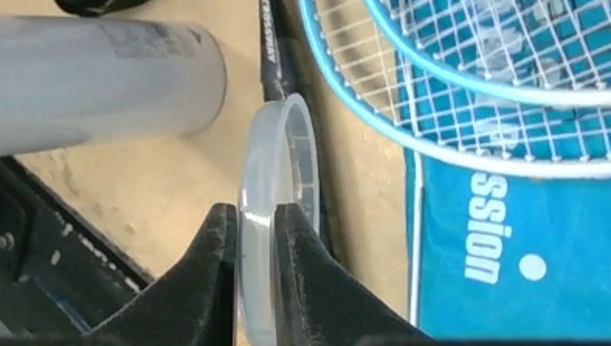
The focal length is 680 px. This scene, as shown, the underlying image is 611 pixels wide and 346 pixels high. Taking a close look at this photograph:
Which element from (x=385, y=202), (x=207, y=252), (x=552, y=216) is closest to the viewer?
(x=207, y=252)

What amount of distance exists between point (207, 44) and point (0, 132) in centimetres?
12.7

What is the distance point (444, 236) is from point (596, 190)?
6.6cm

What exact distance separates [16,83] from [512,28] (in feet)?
0.66

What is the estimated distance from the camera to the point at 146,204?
43.0 cm

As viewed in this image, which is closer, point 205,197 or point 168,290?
point 168,290

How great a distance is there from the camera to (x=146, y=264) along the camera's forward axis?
17.29 inches

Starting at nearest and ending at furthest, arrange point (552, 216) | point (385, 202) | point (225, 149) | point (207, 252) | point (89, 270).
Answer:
point (207, 252) < point (552, 216) < point (385, 202) < point (225, 149) < point (89, 270)

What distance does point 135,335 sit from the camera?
0.251 feet

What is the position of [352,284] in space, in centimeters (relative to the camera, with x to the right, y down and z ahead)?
(0.7, 1.6, 9.8)

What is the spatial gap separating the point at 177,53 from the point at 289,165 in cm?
21.0

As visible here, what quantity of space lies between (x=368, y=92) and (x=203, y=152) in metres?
0.12

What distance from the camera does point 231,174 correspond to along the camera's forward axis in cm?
38.1

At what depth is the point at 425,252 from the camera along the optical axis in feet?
0.99

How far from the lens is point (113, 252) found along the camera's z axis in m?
0.46

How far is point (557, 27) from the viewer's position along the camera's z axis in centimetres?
25.1

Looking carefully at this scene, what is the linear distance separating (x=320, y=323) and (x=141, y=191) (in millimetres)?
365

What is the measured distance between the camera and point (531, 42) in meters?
0.26

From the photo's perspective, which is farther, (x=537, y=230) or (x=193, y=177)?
(x=193, y=177)

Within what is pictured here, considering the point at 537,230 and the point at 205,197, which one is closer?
the point at 537,230

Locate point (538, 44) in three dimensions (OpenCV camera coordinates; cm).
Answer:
(8.7, -4.8, 25.6)

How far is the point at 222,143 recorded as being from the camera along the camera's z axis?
0.38 m

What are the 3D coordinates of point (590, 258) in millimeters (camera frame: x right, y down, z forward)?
(106, 32, 260)
